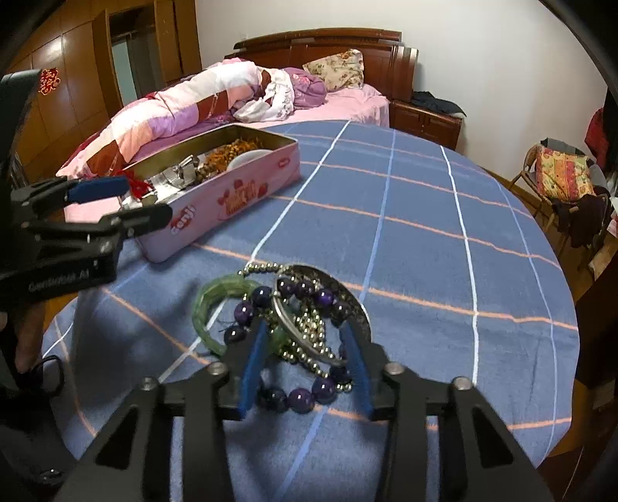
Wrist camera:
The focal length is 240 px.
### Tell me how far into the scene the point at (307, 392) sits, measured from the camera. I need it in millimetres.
114 mm.

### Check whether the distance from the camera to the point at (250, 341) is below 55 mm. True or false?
false

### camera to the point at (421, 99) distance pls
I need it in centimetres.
Its depth is about 129.0 cm.

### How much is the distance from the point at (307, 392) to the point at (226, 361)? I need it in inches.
Best guess: 2.2 in.

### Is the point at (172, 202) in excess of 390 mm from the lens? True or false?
false

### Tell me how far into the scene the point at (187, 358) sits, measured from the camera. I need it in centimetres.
I'd estimate 13.2 cm.

